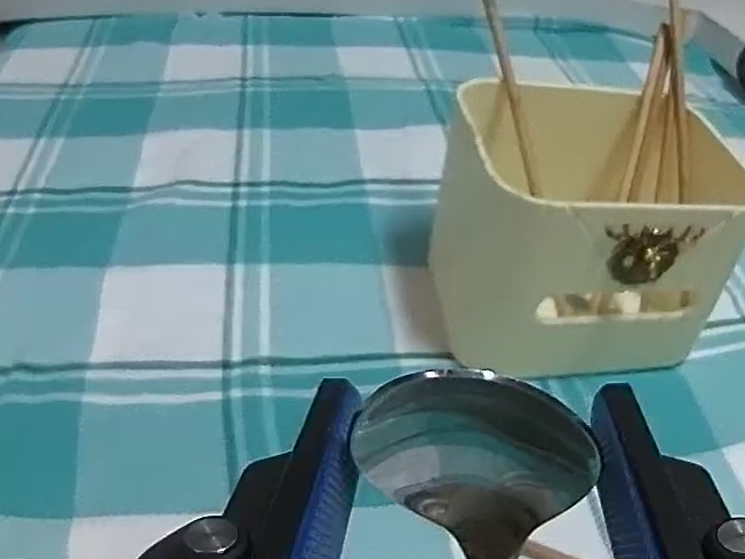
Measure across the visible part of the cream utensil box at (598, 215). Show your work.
Real size ≈ 17.8 cm
Edge pixels: (586, 373), (608, 89)
Size in the image = √((608 − 586)² + (373 − 89)²) = 285 px
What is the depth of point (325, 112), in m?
0.601
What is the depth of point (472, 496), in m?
0.107
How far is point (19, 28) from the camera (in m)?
0.653
